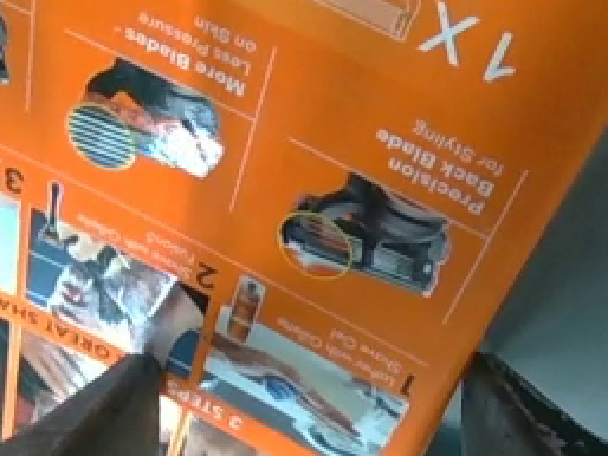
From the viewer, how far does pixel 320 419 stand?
0.442ft

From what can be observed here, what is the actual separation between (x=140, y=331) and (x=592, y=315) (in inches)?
2.69

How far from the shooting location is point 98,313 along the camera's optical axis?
143 millimetres

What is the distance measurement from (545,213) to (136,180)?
0.053 meters

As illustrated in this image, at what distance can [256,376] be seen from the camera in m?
0.135

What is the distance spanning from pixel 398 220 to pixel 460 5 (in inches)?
1.10

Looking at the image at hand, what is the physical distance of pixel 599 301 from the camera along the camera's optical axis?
136mm

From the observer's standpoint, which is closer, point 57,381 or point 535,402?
point 535,402

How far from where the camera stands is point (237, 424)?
143 mm

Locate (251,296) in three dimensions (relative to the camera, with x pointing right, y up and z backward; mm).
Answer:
(-7, -9, -126)

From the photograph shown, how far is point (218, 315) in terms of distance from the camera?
131mm

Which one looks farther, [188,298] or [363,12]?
[188,298]

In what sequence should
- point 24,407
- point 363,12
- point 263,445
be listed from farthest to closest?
point 24,407 > point 263,445 > point 363,12

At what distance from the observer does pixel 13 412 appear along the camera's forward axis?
6.67 inches

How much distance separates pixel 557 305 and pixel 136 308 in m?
0.063

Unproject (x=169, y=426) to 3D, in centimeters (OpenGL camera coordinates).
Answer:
(-2.2, -3.2, -15.1)

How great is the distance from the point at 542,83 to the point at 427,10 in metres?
0.014

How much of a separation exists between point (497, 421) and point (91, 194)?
0.206ft

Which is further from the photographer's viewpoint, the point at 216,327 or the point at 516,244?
the point at 216,327

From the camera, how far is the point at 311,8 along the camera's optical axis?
0.322 ft

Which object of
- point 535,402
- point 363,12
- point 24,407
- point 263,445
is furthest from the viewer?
point 24,407

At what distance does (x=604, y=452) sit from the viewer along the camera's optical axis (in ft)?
0.328

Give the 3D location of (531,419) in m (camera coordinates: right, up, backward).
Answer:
(0.027, -0.023, -0.111)
